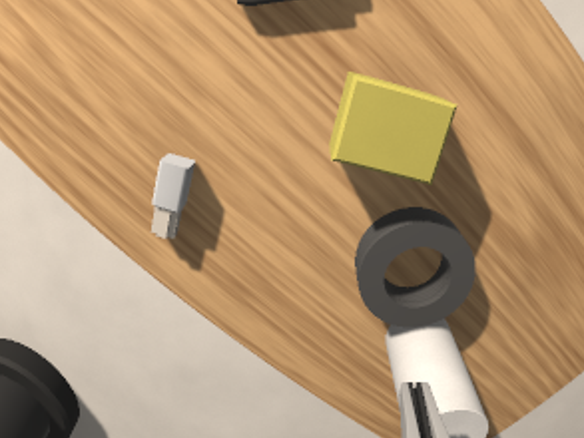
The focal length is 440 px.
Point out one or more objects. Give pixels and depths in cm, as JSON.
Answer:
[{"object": "plug", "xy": [170, 194], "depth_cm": 19.1}, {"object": "block", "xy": [391, 128], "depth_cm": 15.8}, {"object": "cylinder", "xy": [445, 375], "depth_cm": 17.4}]

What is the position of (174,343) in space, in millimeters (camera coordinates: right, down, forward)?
(-68, 70, 240)

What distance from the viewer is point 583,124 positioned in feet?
0.59

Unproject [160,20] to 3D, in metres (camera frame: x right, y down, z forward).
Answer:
(-0.059, -0.086, 0.176)

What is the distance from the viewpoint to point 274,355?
0.24 metres

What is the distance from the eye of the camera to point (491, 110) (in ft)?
0.60

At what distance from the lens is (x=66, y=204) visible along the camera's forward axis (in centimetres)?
21.1

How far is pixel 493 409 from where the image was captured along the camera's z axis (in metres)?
0.25

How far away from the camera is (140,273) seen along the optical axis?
22.3 centimetres

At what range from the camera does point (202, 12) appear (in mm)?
174

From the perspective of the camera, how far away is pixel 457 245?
18.8 cm
